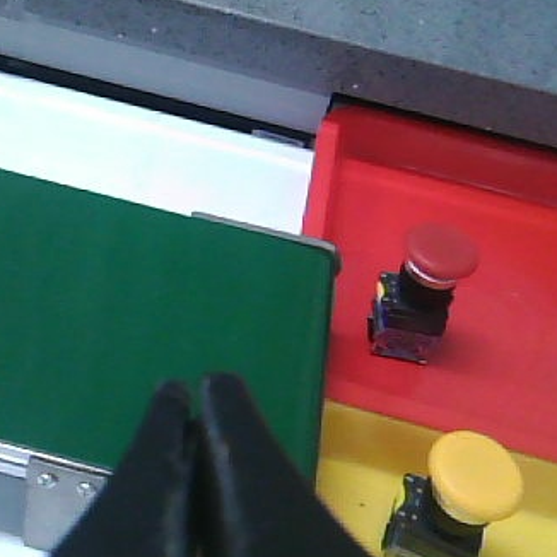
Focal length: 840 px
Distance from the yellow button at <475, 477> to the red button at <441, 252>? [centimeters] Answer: 13 cm
